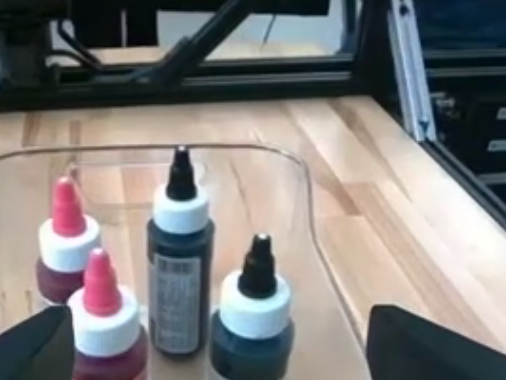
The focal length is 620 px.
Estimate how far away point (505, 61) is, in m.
0.693
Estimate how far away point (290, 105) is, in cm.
63.3
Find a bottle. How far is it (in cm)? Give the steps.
Position in the image: (253, 327)
Edges: (211, 346), (288, 357)
Apparent size = √((288 − 211)² + (357 − 346)²) = 78 px
Physical size ≈ 3.1 cm
Distance from the camera = focal length × physical size ÷ apparent size = 620 × 3.1 ÷ 78 = 24.6 cm
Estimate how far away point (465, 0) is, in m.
1.208
